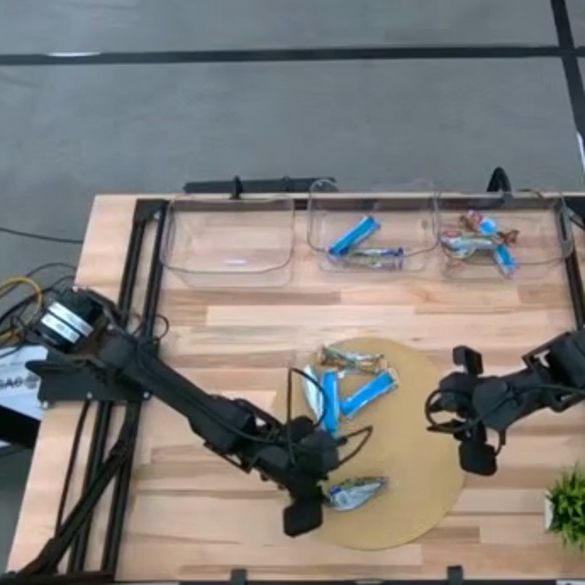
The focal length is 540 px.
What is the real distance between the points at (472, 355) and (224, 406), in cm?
36.6
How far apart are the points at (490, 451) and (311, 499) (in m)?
0.27
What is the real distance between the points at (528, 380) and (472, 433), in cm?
14.9
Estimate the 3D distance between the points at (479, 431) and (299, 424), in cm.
30.2
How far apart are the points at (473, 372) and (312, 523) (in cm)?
32.2
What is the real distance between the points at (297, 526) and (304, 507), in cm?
2.7
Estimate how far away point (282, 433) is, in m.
0.91
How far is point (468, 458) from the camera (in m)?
0.73
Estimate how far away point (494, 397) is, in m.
0.66
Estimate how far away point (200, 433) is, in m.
0.71
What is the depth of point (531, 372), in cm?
68.3
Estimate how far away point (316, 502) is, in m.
0.80
